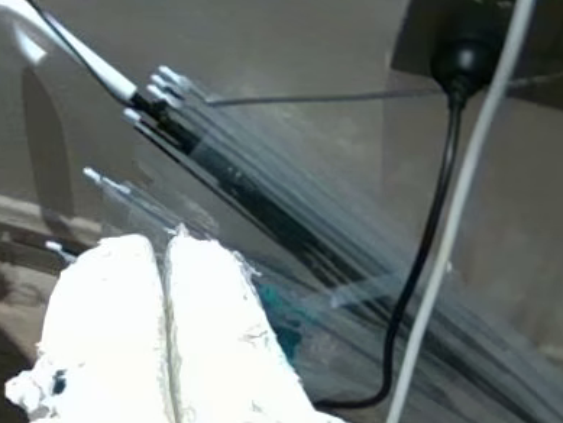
What's the camera depth reading for the surface at <424, 306>?
(A) 54.2 cm
(B) 101.2 cm
(A) 54.2 cm
Tell me how far into the scene the surface at <12, 273> sits, measured from the camera.
(A) 418.4 cm
(B) 192.4 cm
(C) 88.5 cm
(D) 40.7 cm
(C) 88.5 cm
does the surface at <38, 173> sit closer to the lens than the surface at <498, 362> does
(A) Yes
(B) No
(B) No
